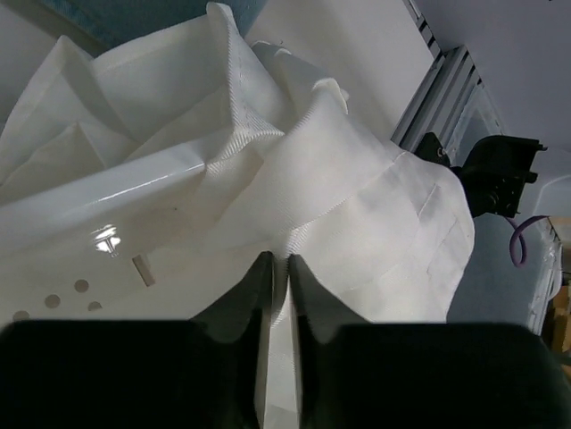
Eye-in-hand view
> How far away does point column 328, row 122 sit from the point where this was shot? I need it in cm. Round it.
14cm or so.
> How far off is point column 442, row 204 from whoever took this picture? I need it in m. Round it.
Close to 0.26m.
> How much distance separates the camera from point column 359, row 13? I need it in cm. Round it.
Looks like 45cm.
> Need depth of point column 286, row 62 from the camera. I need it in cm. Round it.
I'd say 17cm.
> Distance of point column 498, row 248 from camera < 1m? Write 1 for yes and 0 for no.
1
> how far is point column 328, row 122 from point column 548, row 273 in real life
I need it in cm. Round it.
Approximately 90cm.
